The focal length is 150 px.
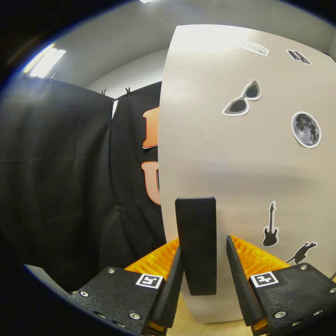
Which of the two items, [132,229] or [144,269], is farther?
[132,229]

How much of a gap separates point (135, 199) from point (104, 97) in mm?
941

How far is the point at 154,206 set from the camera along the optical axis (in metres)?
0.87

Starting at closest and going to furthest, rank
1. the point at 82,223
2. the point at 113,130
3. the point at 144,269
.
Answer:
1. the point at 144,269
2. the point at 82,223
3. the point at 113,130

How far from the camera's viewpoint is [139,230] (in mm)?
933

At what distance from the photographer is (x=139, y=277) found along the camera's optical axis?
6.6cm

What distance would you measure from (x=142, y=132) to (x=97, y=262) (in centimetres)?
105.8

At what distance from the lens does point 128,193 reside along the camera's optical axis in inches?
38.29

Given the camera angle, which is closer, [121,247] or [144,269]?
[144,269]

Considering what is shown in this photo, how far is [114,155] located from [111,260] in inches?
33.80

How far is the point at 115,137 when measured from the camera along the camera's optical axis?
1.04 meters

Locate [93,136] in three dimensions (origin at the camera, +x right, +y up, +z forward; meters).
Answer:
(-0.544, 0.252, 0.976)

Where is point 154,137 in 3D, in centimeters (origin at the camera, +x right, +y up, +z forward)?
(-8.0, 19.4, 85.3)

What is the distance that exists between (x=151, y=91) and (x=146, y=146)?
0.43m

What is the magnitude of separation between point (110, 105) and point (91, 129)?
11.43 inches

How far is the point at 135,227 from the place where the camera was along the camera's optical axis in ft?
3.11

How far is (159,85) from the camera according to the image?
2.826 ft

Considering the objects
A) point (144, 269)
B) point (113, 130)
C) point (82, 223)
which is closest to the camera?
point (144, 269)

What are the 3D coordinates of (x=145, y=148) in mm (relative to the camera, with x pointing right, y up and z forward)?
(-136, 129, 890)

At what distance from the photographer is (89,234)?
2.741 ft

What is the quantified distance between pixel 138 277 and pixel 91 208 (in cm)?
99.3

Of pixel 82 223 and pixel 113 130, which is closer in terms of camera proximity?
pixel 82 223

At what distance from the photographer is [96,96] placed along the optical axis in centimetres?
99.3
